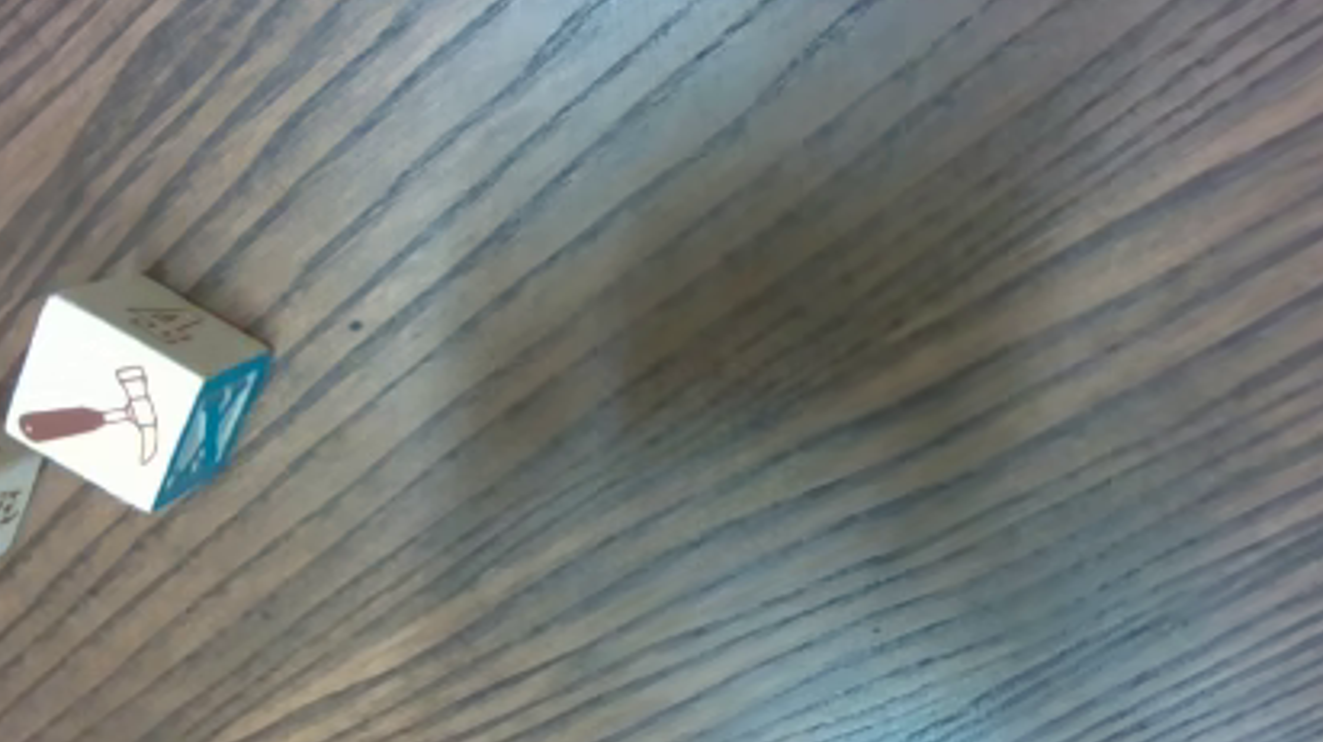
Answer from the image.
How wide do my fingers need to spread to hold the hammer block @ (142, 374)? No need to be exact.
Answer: 0.04 meters.
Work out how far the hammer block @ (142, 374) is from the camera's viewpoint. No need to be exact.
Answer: 0.18 meters.
